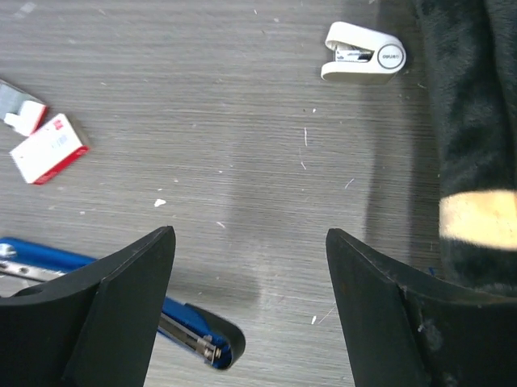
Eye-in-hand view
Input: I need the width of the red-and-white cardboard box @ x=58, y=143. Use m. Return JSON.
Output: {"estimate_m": 0.043}
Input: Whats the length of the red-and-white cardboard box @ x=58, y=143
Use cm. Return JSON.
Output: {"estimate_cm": 7.2}
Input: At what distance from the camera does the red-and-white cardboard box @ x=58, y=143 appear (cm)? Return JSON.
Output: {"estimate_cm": 30.1}
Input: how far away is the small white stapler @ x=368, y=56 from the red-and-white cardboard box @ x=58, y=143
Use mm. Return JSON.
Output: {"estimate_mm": 293}
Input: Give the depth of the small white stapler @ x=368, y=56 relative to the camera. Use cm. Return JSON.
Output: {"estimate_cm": 26.2}
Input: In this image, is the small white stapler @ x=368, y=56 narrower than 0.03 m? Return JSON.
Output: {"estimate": false}
